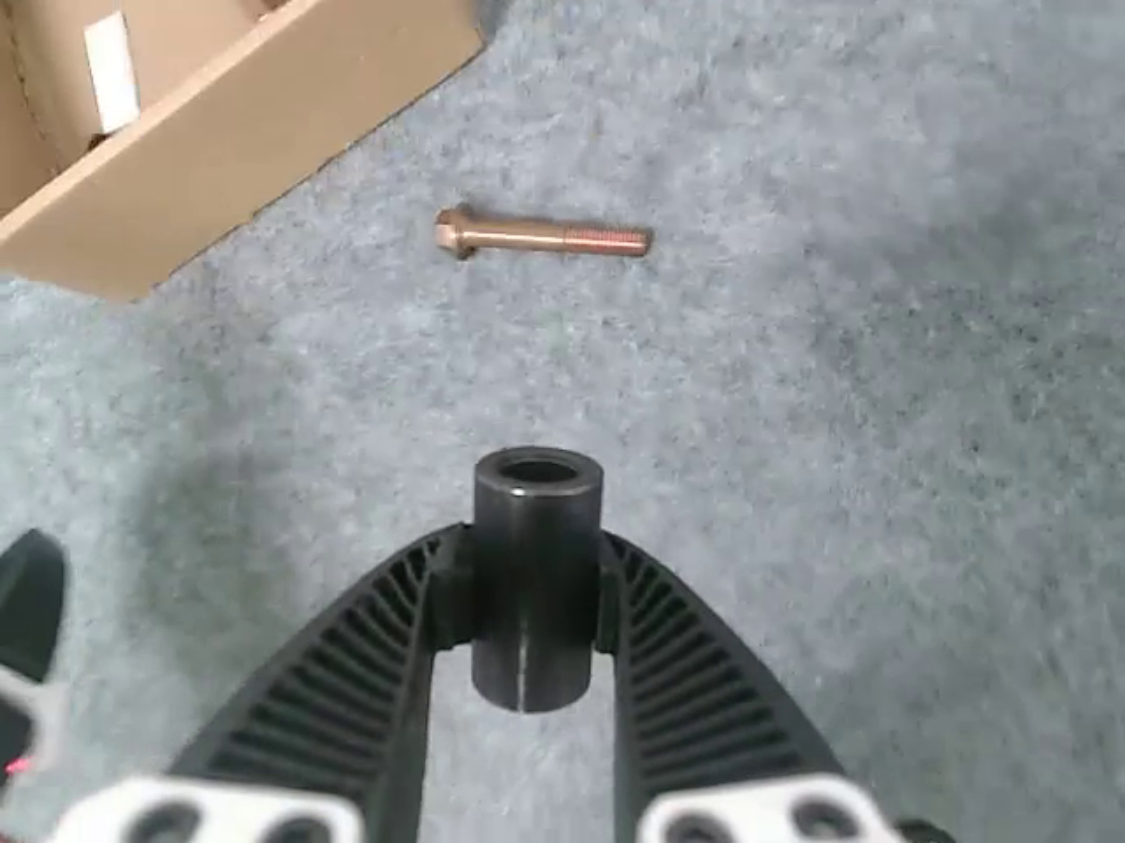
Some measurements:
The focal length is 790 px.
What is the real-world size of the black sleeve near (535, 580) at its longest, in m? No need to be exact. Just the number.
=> 0.04
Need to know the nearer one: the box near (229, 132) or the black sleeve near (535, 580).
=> black sleeve
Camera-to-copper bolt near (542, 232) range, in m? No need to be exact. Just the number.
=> 0.28
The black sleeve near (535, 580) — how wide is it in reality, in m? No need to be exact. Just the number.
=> 0.02
